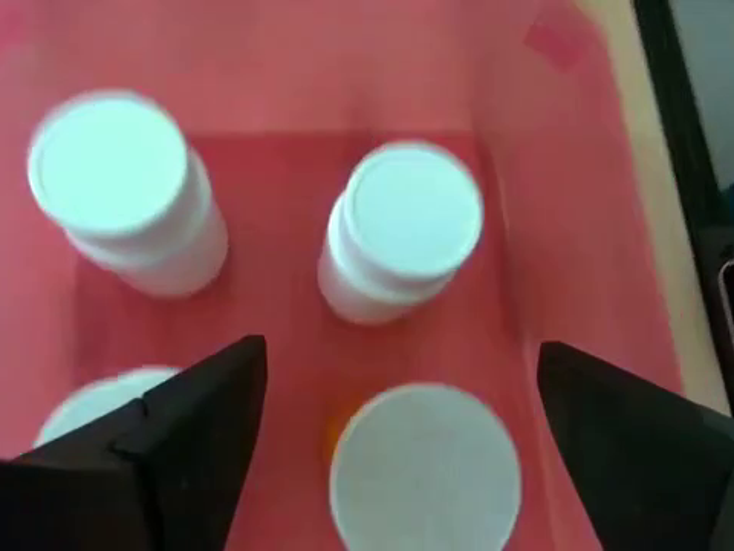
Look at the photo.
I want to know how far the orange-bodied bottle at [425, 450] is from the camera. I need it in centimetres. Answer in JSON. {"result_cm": 11.5}
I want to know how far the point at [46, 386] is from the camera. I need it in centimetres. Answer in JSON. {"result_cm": 16.7}
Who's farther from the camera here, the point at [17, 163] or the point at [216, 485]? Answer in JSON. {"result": "point at [17, 163]"}
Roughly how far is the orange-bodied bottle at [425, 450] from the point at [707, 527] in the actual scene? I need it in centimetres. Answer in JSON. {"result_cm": 5.9}
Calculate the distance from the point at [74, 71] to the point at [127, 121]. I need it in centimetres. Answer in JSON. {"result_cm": 10.6}
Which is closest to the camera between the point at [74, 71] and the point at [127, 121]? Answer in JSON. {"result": "point at [127, 121]"}
